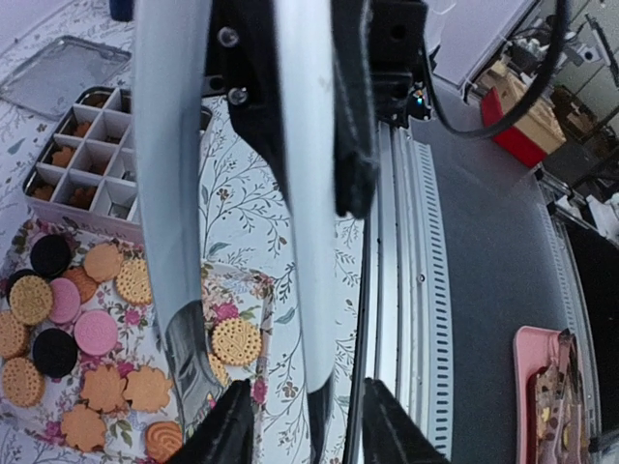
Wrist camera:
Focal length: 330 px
Which vertical edge of the frame is the closest one to the swirl cookie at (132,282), right or left?
(A) right
(B) left
Answer: (B) left
Which side of the image has the swirl cookie in it, right or left?
(A) left
(B) right
Answer: (A) left
